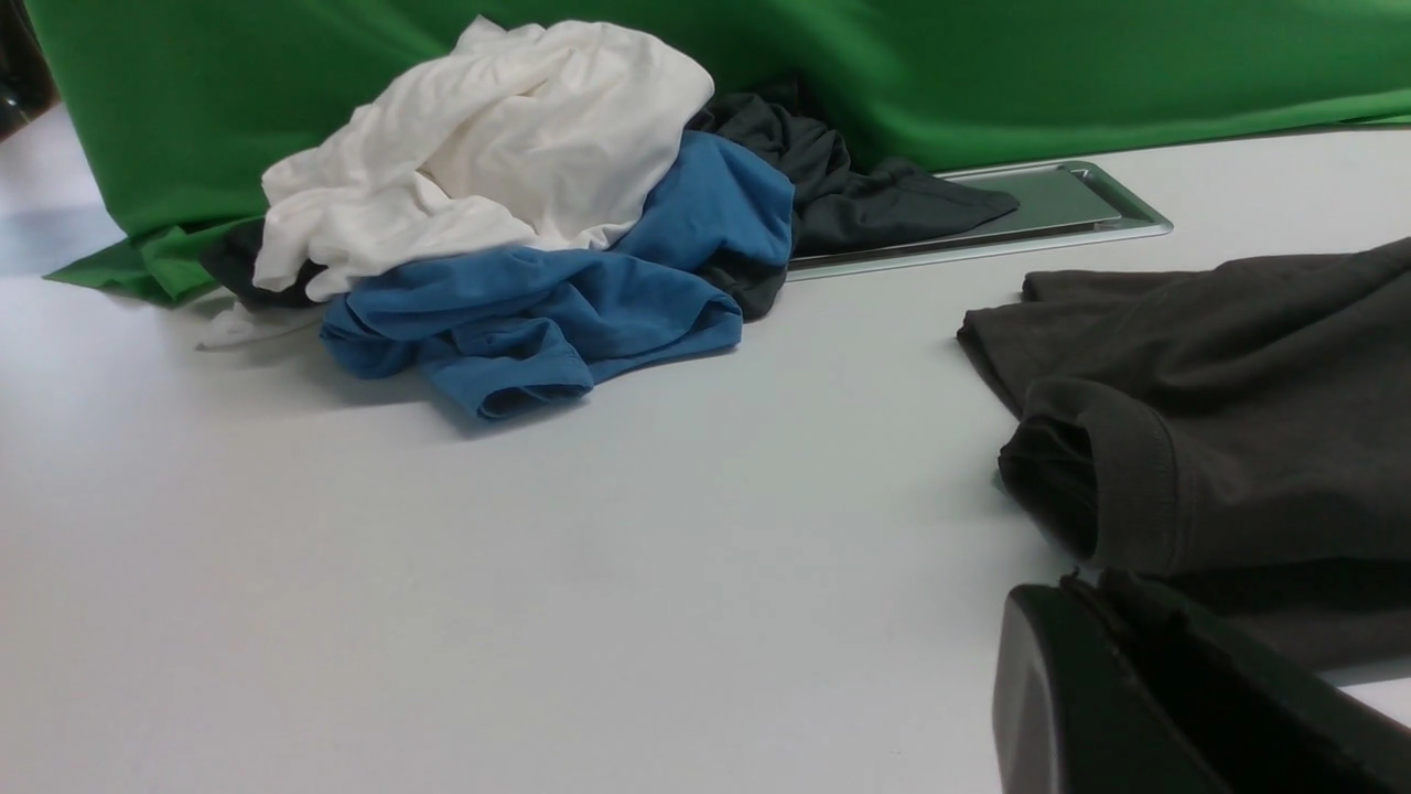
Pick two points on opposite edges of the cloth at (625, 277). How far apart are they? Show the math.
Physical size ≈ 20.9 cm
Opposite edges: (422, 371), (791, 202)
Apparent size = √((791 − 422)² + (371 − 202)²) = 406 px
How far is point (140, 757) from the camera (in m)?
0.303
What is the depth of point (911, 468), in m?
0.394
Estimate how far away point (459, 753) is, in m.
0.296
